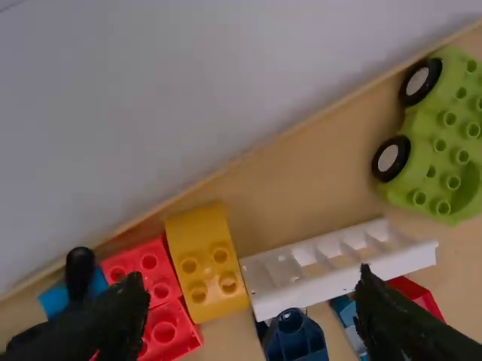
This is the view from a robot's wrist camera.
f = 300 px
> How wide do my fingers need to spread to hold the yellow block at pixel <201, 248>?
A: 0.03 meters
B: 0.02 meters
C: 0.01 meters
A
